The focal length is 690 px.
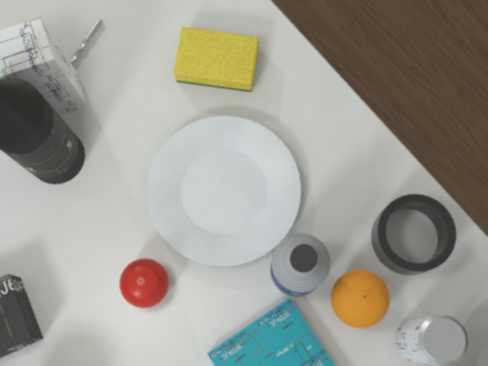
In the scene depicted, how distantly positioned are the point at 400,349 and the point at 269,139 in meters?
0.311

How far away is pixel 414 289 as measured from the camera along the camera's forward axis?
0.877 meters

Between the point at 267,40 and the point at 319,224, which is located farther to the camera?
the point at 267,40

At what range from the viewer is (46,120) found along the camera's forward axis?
2.454 ft

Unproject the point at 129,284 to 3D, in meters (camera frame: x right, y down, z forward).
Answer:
(-0.138, 0.121, 0.829)

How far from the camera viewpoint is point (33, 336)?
2.719 feet

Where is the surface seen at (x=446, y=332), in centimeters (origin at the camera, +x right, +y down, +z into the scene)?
(21.5, 15.9, 73.4)

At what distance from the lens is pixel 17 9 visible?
971 millimetres

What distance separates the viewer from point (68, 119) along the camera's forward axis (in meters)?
0.933

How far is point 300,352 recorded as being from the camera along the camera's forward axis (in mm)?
846

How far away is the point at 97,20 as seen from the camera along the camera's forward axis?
0.957 meters

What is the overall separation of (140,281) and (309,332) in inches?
8.54

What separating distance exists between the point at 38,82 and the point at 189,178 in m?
0.225

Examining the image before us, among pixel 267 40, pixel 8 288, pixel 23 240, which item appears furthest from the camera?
pixel 267 40

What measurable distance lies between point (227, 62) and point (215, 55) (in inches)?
0.75

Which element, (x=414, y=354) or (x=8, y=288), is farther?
(x=8, y=288)

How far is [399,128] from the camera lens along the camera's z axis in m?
1.612
